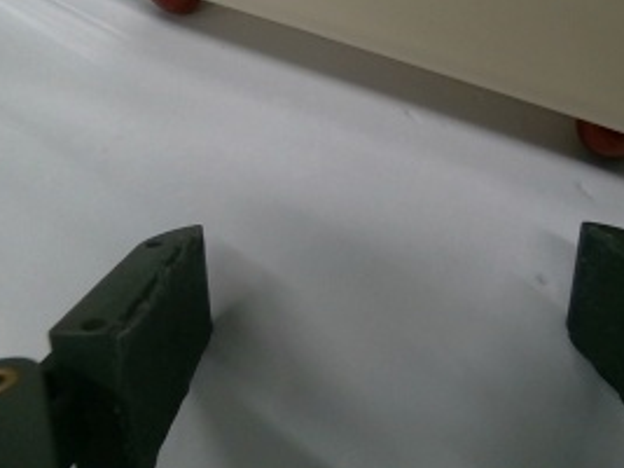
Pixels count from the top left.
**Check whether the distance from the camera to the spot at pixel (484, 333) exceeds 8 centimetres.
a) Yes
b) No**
a) Yes

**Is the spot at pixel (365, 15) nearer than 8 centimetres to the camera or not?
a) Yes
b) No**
b) No

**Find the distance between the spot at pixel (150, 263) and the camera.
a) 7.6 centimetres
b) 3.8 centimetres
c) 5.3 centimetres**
a) 7.6 centimetres

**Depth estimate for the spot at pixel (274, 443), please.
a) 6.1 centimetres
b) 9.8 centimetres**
b) 9.8 centimetres

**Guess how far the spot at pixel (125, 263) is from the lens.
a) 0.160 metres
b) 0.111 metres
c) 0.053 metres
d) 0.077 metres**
d) 0.077 metres

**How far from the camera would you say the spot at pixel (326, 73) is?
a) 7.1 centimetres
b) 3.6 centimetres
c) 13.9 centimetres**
c) 13.9 centimetres

